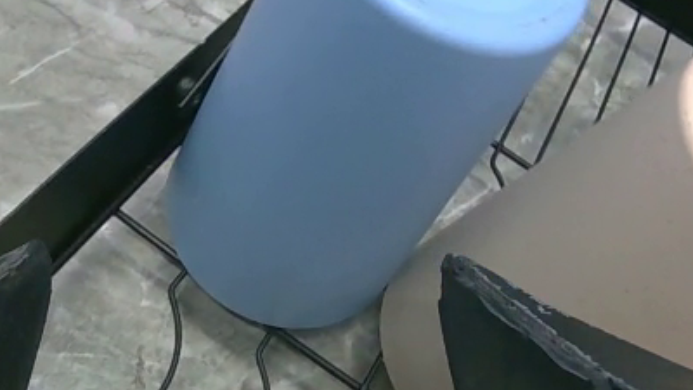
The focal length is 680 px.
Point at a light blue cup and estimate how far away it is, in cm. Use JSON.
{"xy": [368, 78], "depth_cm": 13.3}
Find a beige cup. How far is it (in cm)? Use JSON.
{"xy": [619, 269], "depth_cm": 13.9}
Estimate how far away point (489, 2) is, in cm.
12.6
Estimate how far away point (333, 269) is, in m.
0.19
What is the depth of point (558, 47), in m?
0.13
